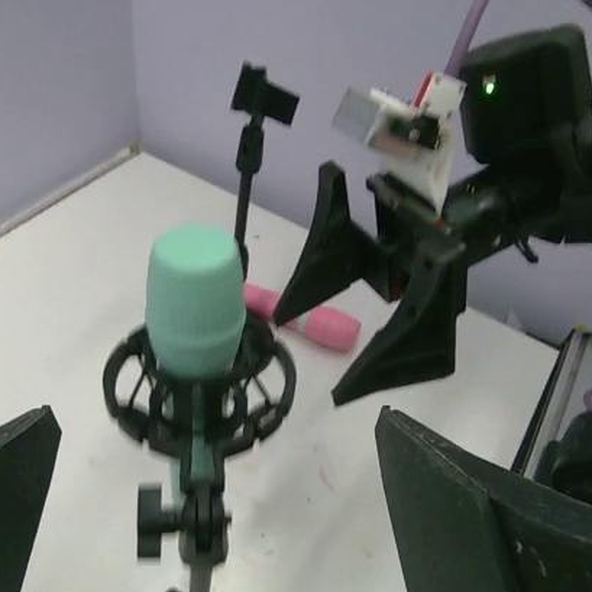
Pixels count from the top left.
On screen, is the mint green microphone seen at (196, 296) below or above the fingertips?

In the photo, the mint green microphone seen at (196, 296) is above the fingertips.

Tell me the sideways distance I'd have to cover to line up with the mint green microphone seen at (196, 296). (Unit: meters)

The TCP must translate sideways to align with the mint green microphone seen at (196, 296), by 0.012 meters to the left.

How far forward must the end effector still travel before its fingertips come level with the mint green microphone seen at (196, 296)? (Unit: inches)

The gripper's remaining advance to be level with the mint green microphone seen at (196, 296) is 3.5 inches.

